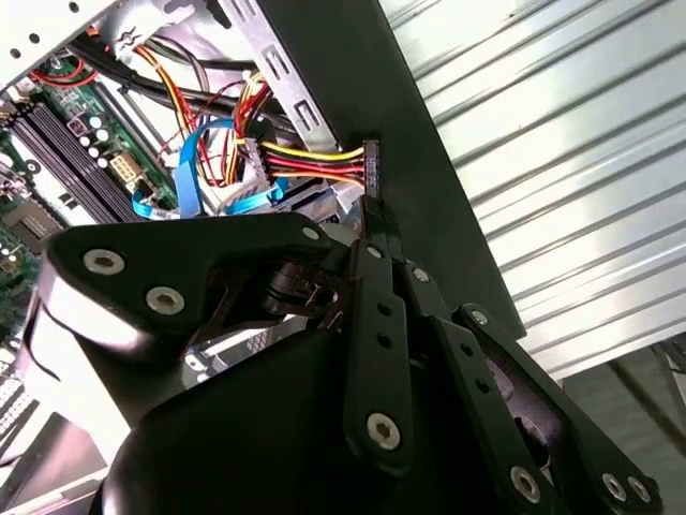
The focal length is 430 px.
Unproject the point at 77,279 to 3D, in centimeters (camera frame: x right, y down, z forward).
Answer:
(-4.2, 0.4, 6.6)

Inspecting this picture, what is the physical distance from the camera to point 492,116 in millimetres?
341

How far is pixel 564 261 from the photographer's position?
0.409 metres

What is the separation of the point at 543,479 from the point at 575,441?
2.5 cm

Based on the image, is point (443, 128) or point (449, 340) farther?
point (443, 128)

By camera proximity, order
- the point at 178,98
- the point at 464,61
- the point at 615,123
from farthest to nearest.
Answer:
1. the point at 615,123
2. the point at 464,61
3. the point at 178,98

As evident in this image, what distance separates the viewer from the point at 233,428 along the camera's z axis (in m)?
0.063

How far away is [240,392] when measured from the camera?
0.069 m

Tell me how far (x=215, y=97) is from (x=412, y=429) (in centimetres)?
25.1

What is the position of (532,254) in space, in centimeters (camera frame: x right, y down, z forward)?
(18.3, -0.1, 40.7)

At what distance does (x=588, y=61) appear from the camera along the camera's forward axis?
0.321 m

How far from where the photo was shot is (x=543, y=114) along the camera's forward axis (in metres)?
0.341

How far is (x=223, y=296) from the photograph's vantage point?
100 millimetres

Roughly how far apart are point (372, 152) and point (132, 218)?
264mm

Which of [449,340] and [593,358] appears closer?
[449,340]

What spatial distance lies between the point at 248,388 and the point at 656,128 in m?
0.413

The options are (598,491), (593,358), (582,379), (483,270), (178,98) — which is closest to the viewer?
(598,491)

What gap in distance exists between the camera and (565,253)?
40.5 cm

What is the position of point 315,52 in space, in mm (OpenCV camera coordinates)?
(-9, -74, 154)

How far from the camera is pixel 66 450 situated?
1.138ft

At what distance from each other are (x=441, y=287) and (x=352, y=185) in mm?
67

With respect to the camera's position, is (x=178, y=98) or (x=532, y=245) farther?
(x=532, y=245)

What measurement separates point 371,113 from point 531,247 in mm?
295
